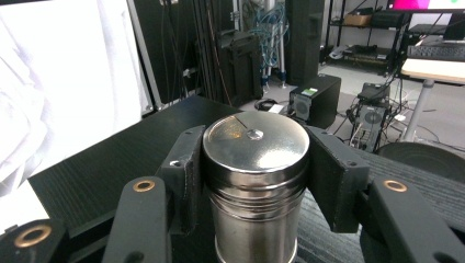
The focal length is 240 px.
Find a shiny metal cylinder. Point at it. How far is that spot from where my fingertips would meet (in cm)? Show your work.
Where the fingertips would meet: at (251, 148), depth: about 11.2 cm
Shiny metal cylinder: at (256, 141), depth: about 8.1 cm
Ahead = object depth - fingertip depth = 8.1 - 11.2 = -3.1 cm
Right of the fingertips: about -0.1 cm
Down from the fingertips: about -0.5 cm
Distance = sqrt(ahead^2 + right^2 + down^2) = sqrt((-3.1)^2 + (-0.1)^2 + (-0.5)^2) = 3.1 cm
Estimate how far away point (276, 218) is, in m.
0.077
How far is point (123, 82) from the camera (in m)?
1.592
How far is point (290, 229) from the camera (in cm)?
8.4
